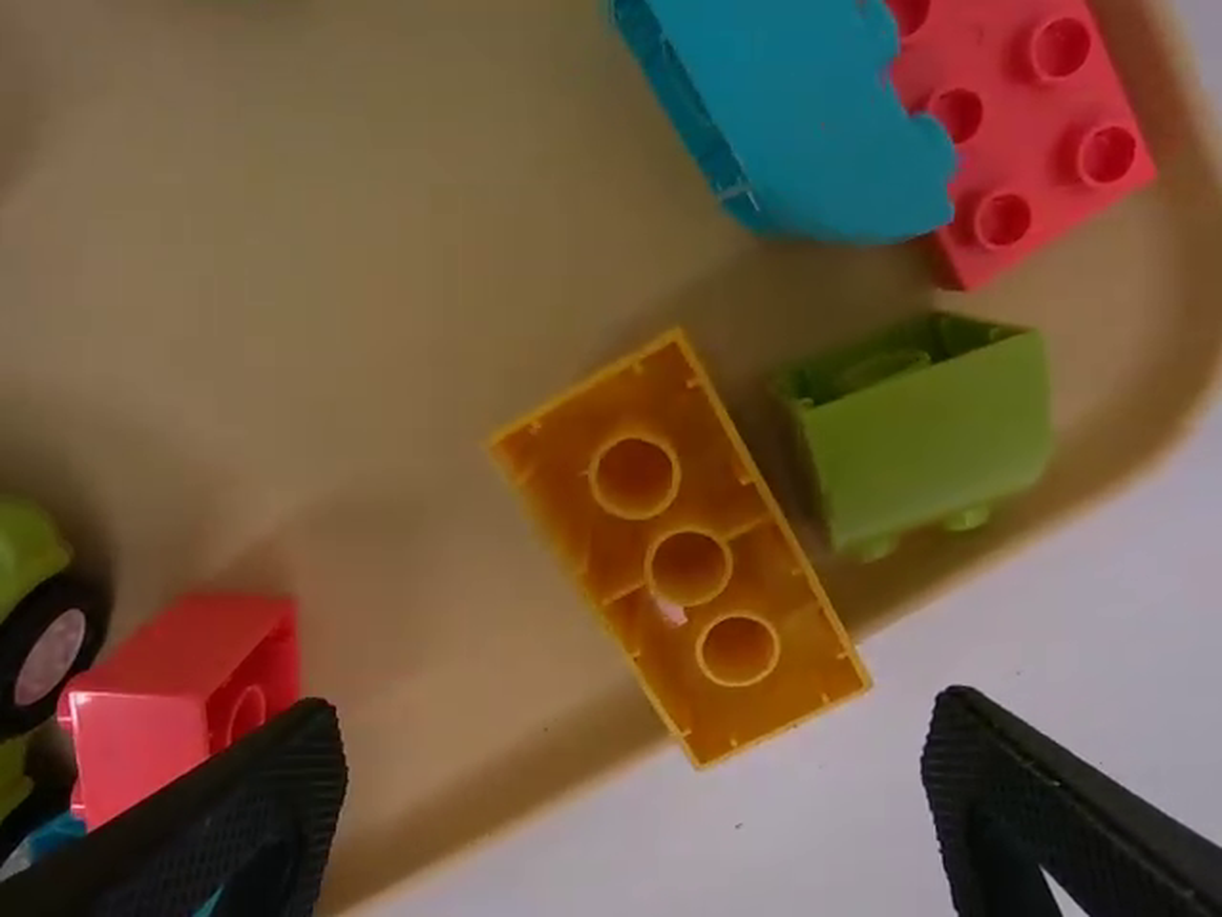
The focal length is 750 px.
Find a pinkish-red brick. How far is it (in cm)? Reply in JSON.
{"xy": [188, 690], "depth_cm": 10.9}
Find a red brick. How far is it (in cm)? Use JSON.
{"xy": [1032, 115], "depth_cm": 10.6}
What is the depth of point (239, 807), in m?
0.070
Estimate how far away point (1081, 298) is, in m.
0.122
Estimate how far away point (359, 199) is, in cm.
12.0
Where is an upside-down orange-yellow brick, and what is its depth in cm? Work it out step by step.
Location: (682, 554)
Edge pixels: (582, 383), (777, 730)
Apparent size = √((777 - 582)² + (730 - 383)²) = 398 px
Actual size ≈ 6.4 cm
Distance from the camera = focal length × actual size / apparent size = 750 × 6.4 / 398 = 12.1 cm
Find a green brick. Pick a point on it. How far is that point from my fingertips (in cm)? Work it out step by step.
Where the fingertips would meet: at (631, 736), depth ≈ 9.5 cm
Green brick: at (927, 430), depth ≈ 10.0 cm
Ahead = object depth - fingertip depth = 10.0 - 9.5 = 0.5 cm
Right of the fingertips ≈ 4.0 cm
Down from the fingertips ≈ -3.9 cm
Straight-line distance = √(ahead² + right² + down²) = √(0.5² + 4.0² + (-3.9)²) = 5.6 cm
